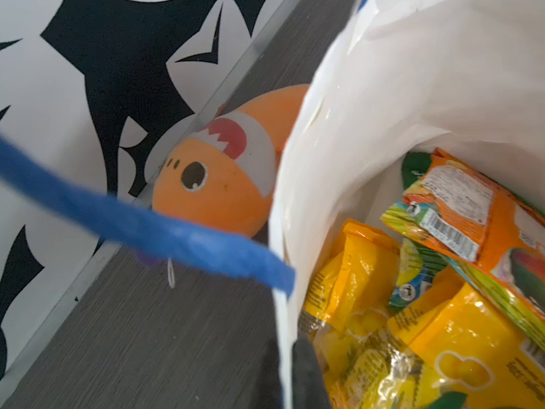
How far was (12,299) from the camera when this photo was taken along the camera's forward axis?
0.353 metres

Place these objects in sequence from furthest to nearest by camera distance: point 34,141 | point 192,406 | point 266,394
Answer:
point 192,406, point 34,141, point 266,394

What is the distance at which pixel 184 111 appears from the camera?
41.1 cm

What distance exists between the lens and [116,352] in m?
0.356

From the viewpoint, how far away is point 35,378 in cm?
36.6

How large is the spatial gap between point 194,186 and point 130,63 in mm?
144

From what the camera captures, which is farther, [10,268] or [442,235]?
[10,268]

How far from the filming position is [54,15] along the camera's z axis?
247 millimetres

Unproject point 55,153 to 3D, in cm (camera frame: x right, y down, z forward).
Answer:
(-19.3, -4.4, 30.7)

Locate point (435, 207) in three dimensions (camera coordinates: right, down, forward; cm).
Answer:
(8.6, 0.1, 17.6)

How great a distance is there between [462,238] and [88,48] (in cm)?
30.7

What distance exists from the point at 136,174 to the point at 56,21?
0.581 ft

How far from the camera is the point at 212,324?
13.55 inches

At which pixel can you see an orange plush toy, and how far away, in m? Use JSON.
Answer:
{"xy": [219, 181], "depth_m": 0.271}

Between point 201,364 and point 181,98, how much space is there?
0.268 meters

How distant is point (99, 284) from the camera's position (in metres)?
0.377

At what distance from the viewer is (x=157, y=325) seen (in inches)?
13.95

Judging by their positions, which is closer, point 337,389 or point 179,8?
point 337,389
